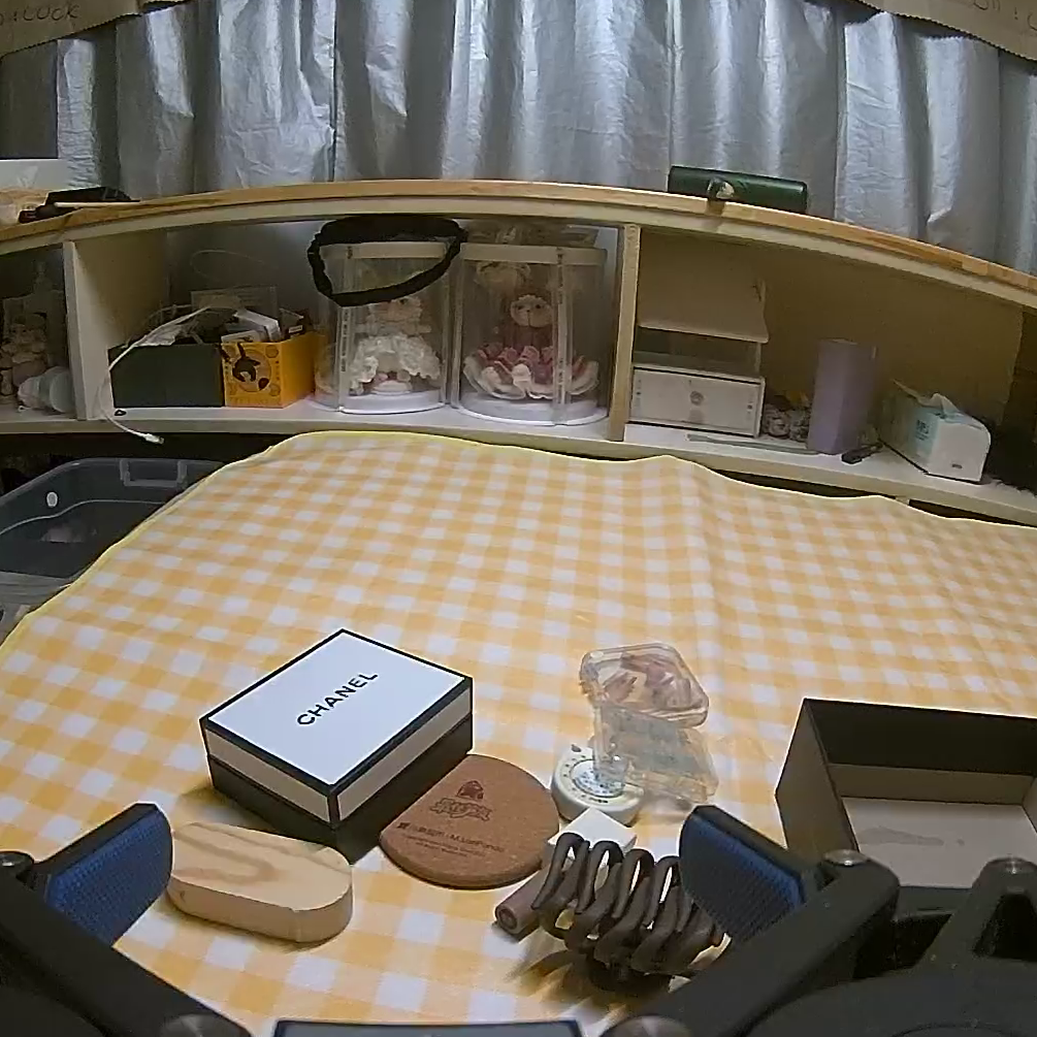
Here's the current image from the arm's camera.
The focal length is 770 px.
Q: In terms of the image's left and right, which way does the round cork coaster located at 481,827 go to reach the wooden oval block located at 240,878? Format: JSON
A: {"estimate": "left"}
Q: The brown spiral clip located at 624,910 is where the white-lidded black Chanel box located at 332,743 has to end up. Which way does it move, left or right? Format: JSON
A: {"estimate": "right"}
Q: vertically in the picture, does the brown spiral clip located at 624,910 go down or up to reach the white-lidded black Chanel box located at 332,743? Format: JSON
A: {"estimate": "up"}
